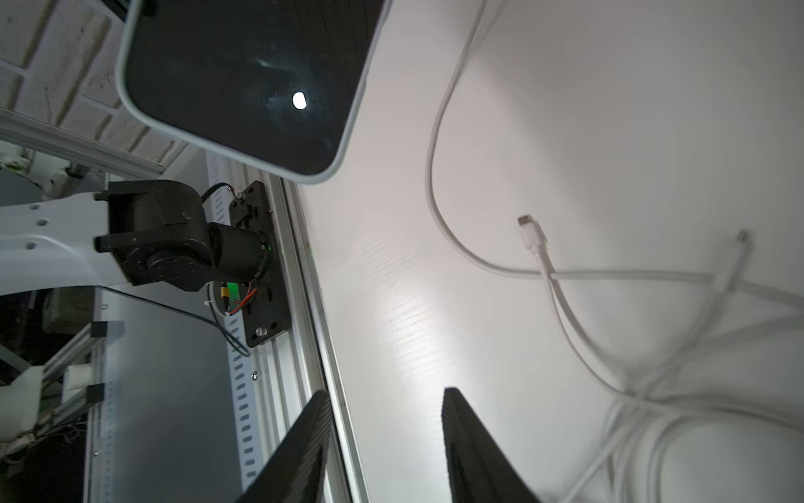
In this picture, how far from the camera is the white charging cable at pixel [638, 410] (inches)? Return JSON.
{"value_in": 6.8}
